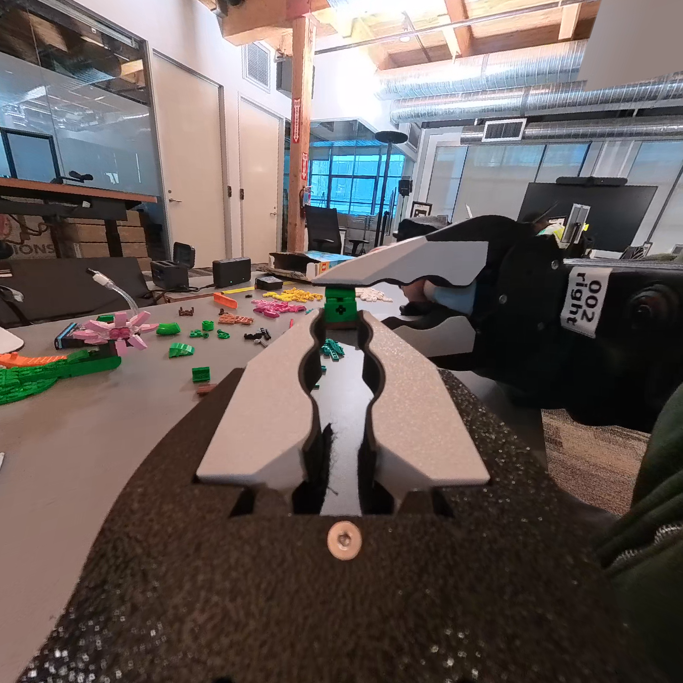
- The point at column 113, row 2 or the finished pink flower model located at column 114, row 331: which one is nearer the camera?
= finished pink flower model located at column 114, row 331
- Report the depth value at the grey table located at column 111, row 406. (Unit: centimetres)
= 24.2
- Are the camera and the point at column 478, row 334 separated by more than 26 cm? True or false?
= false
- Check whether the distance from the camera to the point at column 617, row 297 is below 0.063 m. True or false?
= false
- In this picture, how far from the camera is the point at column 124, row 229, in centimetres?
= 339.4
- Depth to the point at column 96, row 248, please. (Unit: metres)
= 3.219
